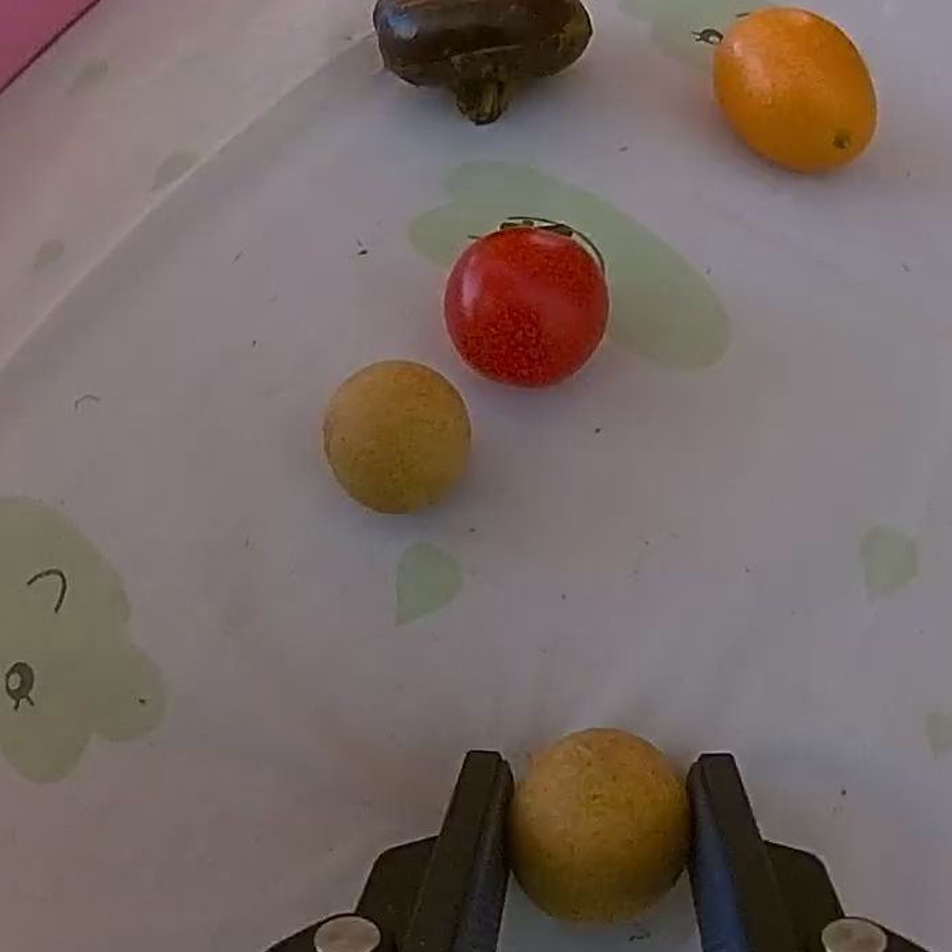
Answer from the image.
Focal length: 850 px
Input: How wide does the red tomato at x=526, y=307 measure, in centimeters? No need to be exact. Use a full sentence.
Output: From the image, the width of the red tomato at x=526, y=307 is estimated at 3 centimeters.
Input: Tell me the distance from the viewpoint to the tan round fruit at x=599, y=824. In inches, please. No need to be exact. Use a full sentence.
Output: The camera is separated from the tan round fruit at x=599, y=824 by 4 inches.
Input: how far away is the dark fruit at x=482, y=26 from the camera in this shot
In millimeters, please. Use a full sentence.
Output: The range from the camera to the dark fruit at x=482, y=26 is 147 millimeters.
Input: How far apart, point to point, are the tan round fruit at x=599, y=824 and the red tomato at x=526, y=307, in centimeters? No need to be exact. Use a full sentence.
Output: Measured point to point, the tan round fruit at x=599, y=824 and the red tomato at x=526, y=307 are 8 centimeters apart.
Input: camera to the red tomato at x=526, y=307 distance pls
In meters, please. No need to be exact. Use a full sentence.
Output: The z-distance from the camera to the red tomato at x=526, y=307 is 0.13 meters.
